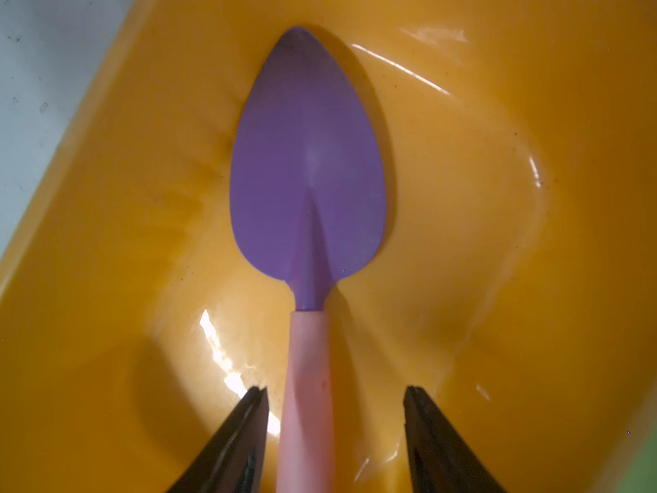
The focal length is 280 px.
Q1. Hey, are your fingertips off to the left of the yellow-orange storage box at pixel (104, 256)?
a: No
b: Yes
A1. a

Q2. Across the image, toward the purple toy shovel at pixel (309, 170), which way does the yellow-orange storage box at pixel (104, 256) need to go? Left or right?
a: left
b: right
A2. b

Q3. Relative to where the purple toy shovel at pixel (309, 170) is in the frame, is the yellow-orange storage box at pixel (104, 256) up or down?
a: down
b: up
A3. a

